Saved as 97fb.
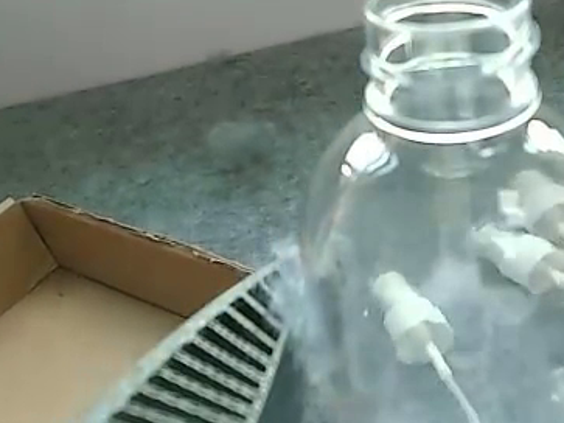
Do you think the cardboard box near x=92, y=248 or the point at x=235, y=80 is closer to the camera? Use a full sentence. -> Between the cardboard box near x=92, y=248 and the point at x=235, y=80, the one that comes first in depth is the cardboard box near x=92, y=248.
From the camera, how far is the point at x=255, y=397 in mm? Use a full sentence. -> The point at x=255, y=397 has a depth from the camera of 103 mm.
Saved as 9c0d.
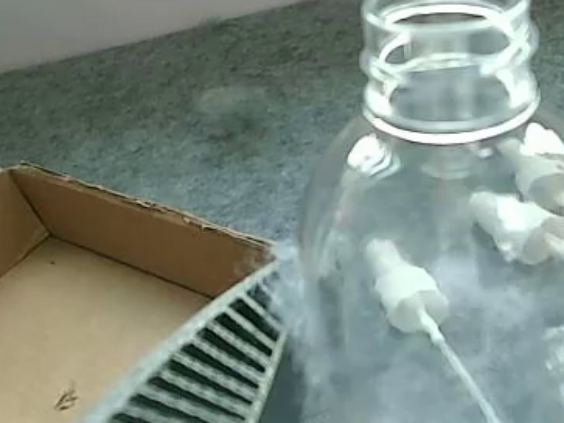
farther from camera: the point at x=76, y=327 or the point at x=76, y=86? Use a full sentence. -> Of the two, the point at x=76, y=327 and the point at x=76, y=86, the farther is the point at x=76, y=86.
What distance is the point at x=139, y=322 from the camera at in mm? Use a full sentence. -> The camera sees the point at x=139, y=322 at a depth of 280 mm.
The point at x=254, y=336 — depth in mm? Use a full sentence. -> The picture puts the point at x=254, y=336 at a depth of 117 mm.
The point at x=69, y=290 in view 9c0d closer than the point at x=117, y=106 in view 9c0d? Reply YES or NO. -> YES
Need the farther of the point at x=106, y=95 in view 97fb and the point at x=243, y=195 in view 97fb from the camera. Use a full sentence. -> Between the point at x=243, y=195 in view 97fb and the point at x=106, y=95 in view 97fb, the one that lies farther from the camera is the point at x=106, y=95 in view 97fb.
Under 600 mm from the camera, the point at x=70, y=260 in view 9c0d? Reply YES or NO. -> YES
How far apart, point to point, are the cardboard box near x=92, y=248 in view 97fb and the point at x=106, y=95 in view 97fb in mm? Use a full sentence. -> The distance of the cardboard box near x=92, y=248 in view 97fb from the point at x=106, y=95 in view 97fb is about 181 mm.
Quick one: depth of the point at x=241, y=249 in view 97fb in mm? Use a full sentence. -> The range from the camera to the point at x=241, y=249 in view 97fb is 318 mm.
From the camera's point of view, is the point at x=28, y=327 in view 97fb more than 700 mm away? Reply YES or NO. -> NO
